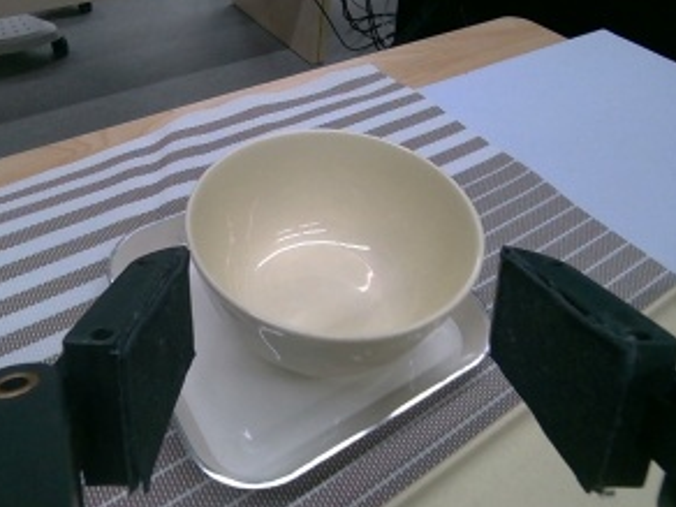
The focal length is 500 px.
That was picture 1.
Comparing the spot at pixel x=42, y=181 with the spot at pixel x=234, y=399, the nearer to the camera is the spot at pixel x=234, y=399.
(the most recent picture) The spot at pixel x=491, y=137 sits 38.2 cm from the camera.
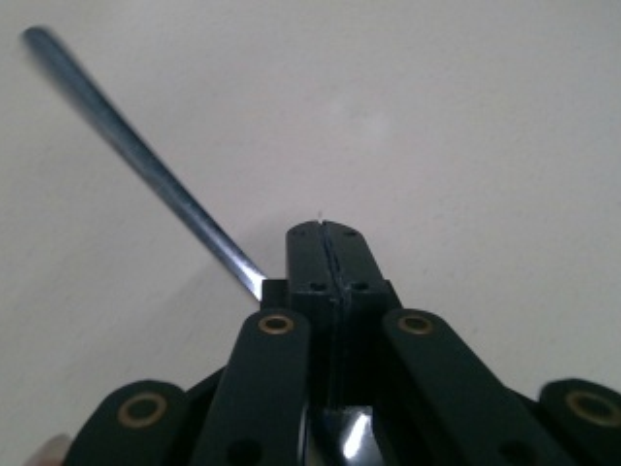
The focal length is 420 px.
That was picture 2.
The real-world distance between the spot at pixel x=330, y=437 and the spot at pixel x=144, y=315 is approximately 5.4 cm.
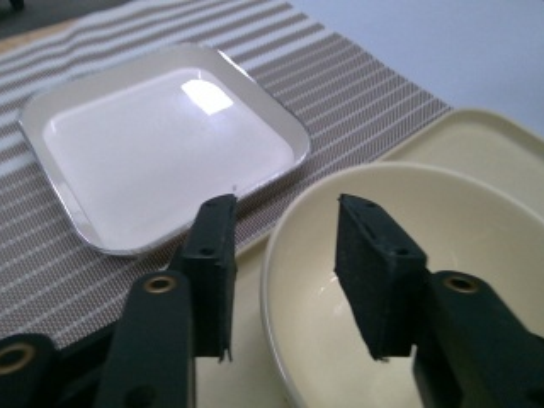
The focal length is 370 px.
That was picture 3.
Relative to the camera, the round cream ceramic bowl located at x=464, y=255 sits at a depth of 17.3 cm.
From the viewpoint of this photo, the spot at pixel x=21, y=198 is 20.6 cm away.
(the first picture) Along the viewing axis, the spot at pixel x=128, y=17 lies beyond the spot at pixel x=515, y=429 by 152.9 cm.
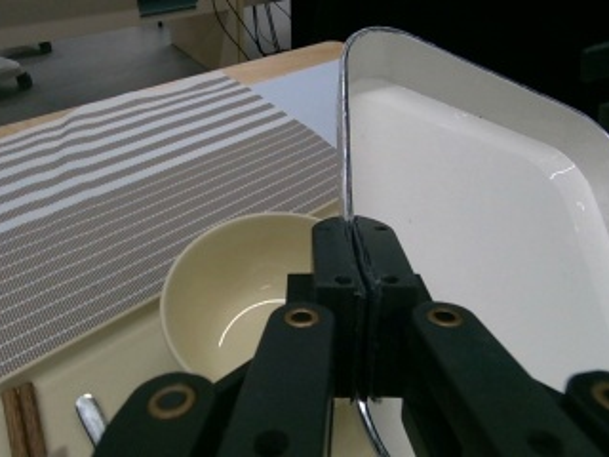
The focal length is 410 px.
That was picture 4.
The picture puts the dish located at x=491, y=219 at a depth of 20.6 cm.
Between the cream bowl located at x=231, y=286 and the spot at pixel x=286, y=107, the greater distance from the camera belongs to the spot at pixel x=286, y=107.
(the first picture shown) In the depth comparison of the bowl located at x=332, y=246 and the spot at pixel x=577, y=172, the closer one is the bowl located at x=332, y=246.
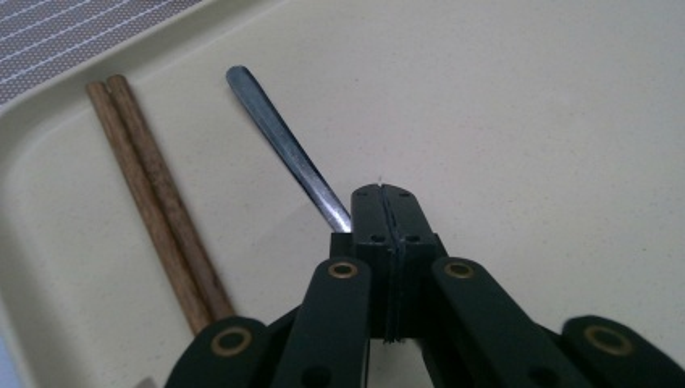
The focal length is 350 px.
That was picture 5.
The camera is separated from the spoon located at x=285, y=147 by 12.8 cm.
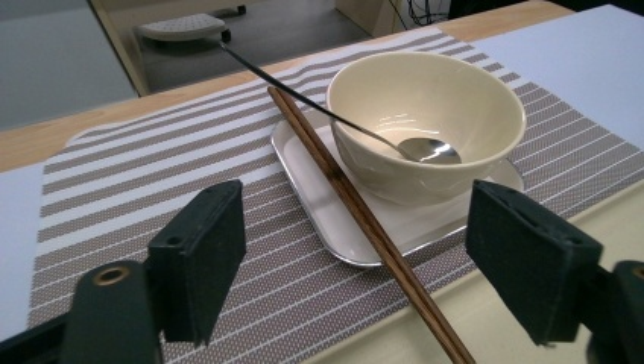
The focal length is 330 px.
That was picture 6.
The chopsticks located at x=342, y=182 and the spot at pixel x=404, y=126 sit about 8.1 cm from each other.
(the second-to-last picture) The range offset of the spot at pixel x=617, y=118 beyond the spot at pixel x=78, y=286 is 2.6 cm.
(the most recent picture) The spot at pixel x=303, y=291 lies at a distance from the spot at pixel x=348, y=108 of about 12.7 cm.
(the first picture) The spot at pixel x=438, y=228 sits 23.3 cm from the camera.
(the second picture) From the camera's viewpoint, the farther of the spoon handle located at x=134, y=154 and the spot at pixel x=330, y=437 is the spoon handle located at x=134, y=154.
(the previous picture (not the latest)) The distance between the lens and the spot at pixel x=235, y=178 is 12.4 cm.
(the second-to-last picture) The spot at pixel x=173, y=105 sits 13.8 cm from the camera.
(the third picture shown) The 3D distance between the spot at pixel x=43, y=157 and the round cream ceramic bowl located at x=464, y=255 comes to 24.5 cm.
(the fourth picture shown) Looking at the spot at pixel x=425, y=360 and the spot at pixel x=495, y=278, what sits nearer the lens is the spot at pixel x=425, y=360.
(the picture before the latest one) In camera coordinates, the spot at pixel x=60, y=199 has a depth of 12.1 cm.
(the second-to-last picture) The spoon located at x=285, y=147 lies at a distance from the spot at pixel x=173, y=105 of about 5.0 cm.
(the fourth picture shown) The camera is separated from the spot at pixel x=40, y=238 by 31.3 cm.
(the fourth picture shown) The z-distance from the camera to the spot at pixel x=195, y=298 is 24.2 cm.
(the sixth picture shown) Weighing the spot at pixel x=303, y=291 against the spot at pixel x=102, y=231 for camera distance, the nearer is the spot at pixel x=303, y=291.
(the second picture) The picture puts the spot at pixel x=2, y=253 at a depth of 10.6 cm.
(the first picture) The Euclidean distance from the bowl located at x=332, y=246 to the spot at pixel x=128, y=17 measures 187.4 cm.
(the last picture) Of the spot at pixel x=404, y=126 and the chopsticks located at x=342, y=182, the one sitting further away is the spot at pixel x=404, y=126.
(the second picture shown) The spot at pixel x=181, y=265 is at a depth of 11.2 cm.
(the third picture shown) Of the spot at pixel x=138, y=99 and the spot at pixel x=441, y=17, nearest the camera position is the spot at pixel x=138, y=99.
